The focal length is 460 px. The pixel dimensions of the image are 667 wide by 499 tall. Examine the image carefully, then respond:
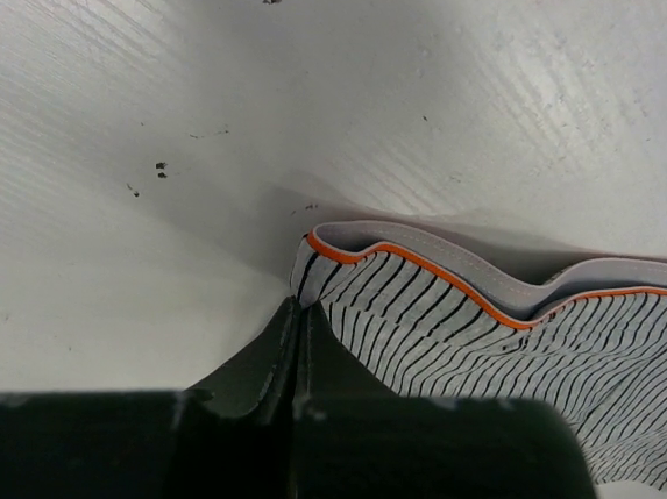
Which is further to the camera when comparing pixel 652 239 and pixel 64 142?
pixel 652 239

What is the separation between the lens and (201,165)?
120 mm

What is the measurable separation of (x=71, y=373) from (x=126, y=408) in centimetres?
17.3

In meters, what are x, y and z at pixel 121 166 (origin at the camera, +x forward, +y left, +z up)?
(0.117, 0.055, 0.021)

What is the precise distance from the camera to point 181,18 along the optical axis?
9.5 cm

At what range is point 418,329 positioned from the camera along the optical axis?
17.8 centimetres

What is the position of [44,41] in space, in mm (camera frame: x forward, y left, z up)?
(94, 61, 44)

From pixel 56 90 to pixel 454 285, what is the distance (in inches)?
5.13

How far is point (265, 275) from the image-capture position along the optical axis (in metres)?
0.15

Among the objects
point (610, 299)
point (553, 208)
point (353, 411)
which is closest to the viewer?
point (353, 411)

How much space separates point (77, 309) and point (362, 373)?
114 millimetres

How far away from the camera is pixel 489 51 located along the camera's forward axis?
0.11m

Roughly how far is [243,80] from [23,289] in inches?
3.94

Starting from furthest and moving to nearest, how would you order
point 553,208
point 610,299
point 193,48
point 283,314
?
point 610,299
point 553,208
point 283,314
point 193,48

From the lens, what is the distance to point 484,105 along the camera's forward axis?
120 mm

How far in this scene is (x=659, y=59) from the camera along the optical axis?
0.12 m

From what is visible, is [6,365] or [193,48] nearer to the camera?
[193,48]

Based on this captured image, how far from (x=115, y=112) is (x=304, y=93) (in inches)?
1.77

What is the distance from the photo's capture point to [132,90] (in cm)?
10.4

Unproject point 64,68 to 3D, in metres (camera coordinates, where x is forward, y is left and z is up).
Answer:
(0.098, 0.059, 0.040)

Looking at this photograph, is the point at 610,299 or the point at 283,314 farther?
the point at 610,299

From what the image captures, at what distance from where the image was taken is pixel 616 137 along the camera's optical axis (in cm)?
13.3

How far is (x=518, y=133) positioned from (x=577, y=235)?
55 millimetres
